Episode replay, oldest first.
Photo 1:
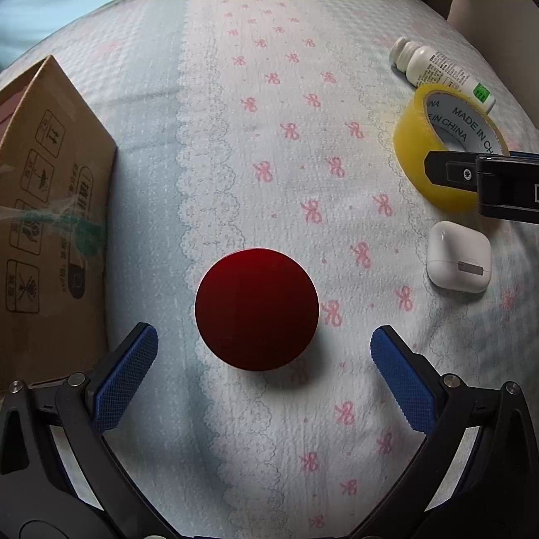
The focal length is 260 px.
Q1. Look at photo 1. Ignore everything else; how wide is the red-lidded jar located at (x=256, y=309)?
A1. 2.1 inches

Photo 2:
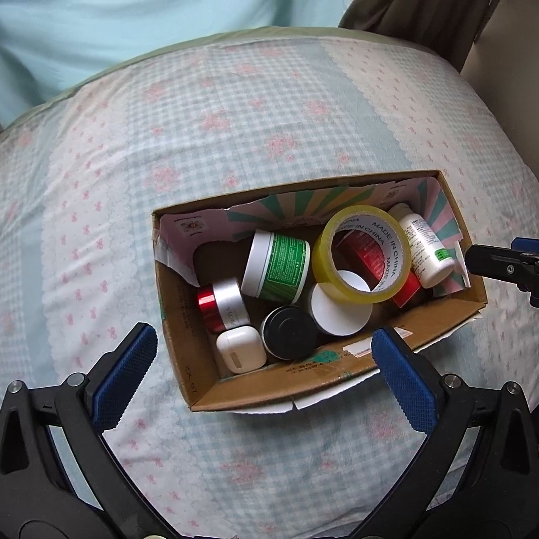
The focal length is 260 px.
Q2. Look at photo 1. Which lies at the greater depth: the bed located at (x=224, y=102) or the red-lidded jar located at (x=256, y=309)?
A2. the bed

